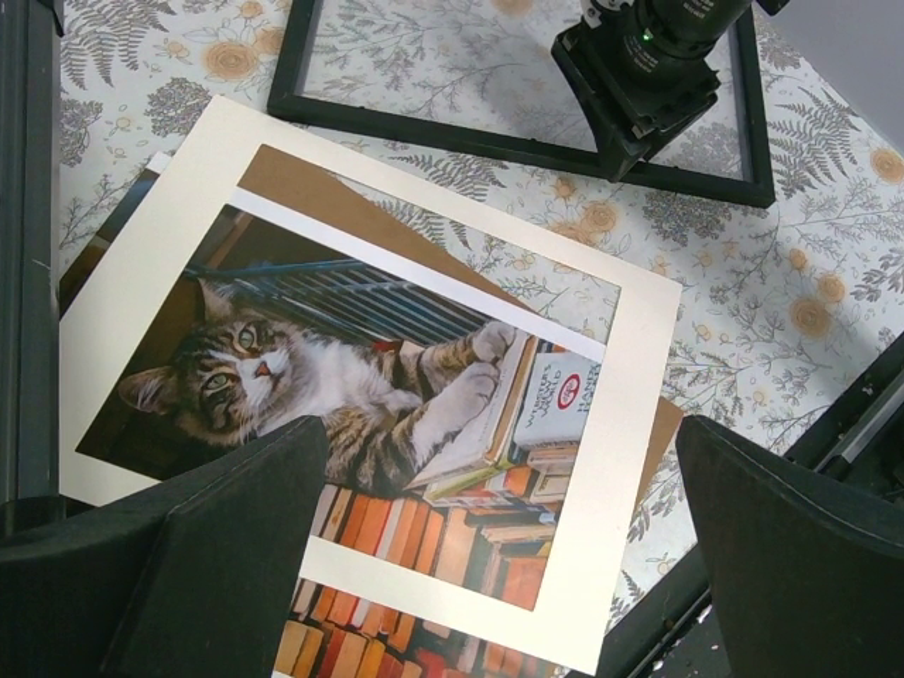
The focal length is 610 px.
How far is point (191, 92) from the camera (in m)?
0.471
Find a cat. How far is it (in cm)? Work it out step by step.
Position in the image: (259, 373)
Edges: (145, 371), (478, 414)
Size in pixels = sqrt((478 - 145)^2 + (414 - 371)^2) = 336 px
Real size ≈ 22.2 cm
Distance from the camera = focal length * real size / size in pixels = 610 * 22.2 / 336 = 40.3 cm
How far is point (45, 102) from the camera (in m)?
0.275
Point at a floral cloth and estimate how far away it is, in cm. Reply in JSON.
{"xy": [812, 274], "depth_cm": 54.2}
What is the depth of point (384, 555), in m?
0.388
